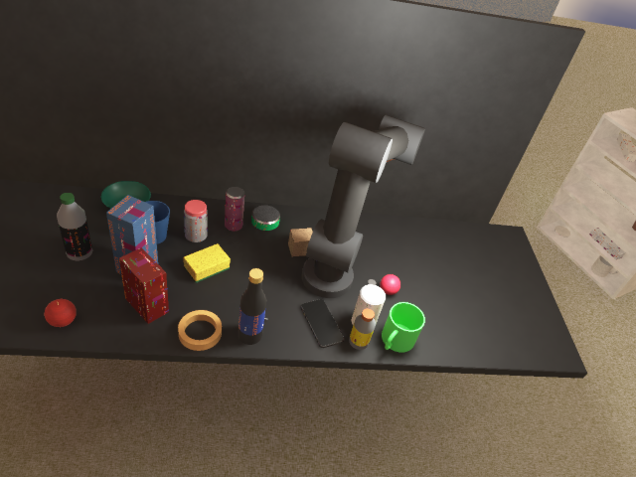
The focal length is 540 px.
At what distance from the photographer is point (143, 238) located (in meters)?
1.336

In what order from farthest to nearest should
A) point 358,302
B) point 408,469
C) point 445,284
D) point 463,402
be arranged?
point 463,402 > point 408,469 > point 445,284 > point 358,302

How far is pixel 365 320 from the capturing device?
51.04 inches

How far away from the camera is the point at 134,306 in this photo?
4.405 ft

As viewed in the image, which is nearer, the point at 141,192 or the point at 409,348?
the point at 409,348

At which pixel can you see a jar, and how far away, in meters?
(196, 221), 1.478 meters

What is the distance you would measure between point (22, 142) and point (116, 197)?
0.439 meters

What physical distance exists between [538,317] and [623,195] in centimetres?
134.5

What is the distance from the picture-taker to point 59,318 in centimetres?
124.9

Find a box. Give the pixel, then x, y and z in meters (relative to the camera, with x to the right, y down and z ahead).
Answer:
(131, 229), at (-0.437, -0.022, 1.278)

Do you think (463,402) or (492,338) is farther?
(463,402)

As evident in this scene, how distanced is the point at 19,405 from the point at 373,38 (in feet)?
5.446

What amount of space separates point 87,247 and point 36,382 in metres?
0.776

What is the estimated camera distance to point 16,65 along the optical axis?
1594 millimetres

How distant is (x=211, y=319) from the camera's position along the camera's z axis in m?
1.343

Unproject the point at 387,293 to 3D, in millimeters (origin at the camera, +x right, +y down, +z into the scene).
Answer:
(194, 154, 1485)

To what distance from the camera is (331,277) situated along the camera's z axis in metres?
1.448

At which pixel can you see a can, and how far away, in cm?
(370,301), 132.0 cm

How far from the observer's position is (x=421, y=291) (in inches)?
60.44

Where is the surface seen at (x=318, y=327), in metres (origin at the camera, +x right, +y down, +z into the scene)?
(0.002, 0.230, 1.382)
